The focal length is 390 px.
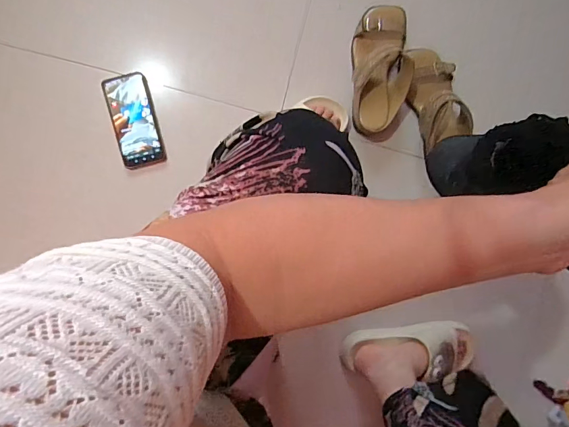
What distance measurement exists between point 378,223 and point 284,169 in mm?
71

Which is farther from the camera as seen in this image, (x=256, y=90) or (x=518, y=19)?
(x=518, y=19)

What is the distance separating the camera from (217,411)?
333 mm

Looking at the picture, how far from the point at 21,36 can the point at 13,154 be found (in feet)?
0.69

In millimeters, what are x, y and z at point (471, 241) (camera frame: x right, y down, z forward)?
(106, 15, 222)

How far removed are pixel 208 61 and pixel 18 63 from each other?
0.34 m

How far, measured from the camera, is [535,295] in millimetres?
717

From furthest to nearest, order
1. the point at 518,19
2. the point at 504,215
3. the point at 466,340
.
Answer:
the point at 518,19
the point at 466,340
the point at 504,215

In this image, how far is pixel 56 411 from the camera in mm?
97

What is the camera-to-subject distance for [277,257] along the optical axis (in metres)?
0.21

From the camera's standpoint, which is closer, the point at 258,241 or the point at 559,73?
the point at 258,241

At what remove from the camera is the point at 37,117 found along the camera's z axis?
0.70 meters

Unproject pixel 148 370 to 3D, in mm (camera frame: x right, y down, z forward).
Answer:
(-44, 51, 128)

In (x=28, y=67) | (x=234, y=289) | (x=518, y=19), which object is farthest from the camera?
(x=518, y=19)

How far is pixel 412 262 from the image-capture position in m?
0.22

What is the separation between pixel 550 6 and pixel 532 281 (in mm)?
561

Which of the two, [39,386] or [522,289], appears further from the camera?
[522,289]

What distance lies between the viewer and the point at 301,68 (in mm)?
725

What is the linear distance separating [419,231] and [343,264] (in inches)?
1.90

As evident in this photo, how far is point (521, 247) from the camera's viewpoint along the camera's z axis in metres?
0.23

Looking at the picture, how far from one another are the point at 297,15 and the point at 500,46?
1.659 ft

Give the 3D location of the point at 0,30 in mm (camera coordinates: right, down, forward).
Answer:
(-502, -323, 674)

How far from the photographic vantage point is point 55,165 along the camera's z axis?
706mm
